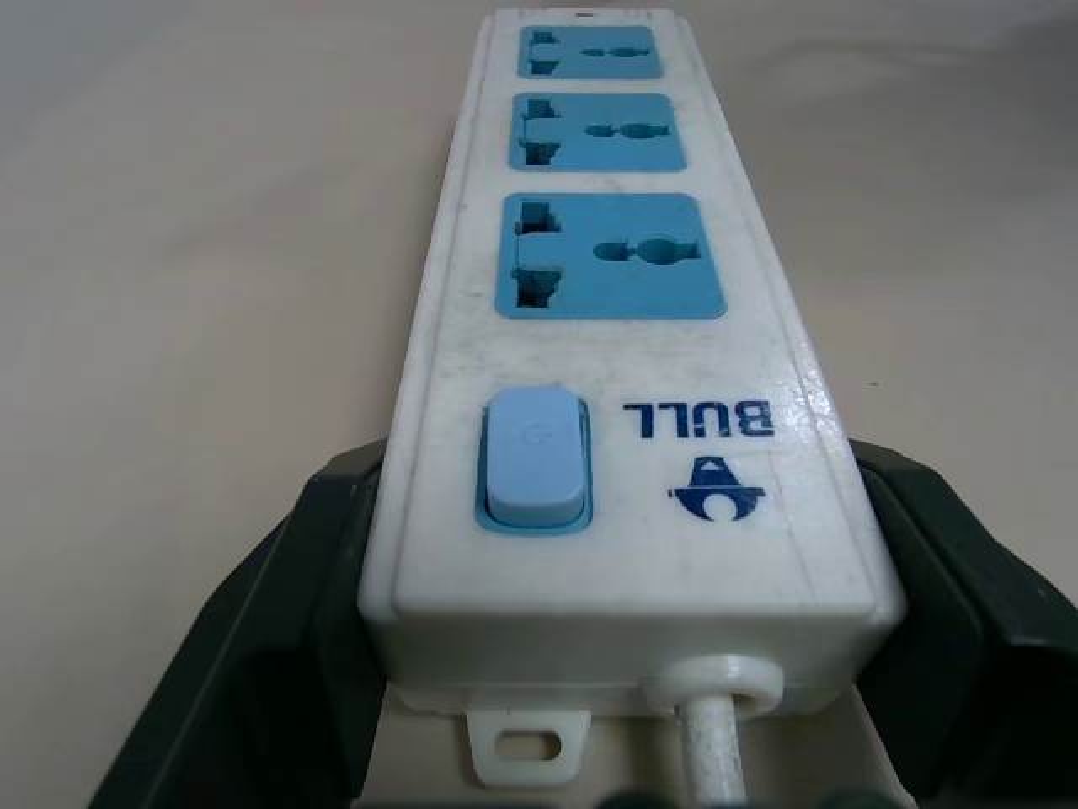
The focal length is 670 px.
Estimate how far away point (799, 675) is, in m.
0.07
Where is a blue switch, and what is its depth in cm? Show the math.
Location: (534, 459)
Endpoints: (485, 457), (585, 457)
Size in the image = 585 - 485 = 100 px
Actual size ≈ 1.1 cm
Distance from the camera = focal length * actual size / size in the image = 670 * 1.1 / 100 = 7.4 cm
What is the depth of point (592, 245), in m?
0.10
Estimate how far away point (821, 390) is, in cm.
8.3
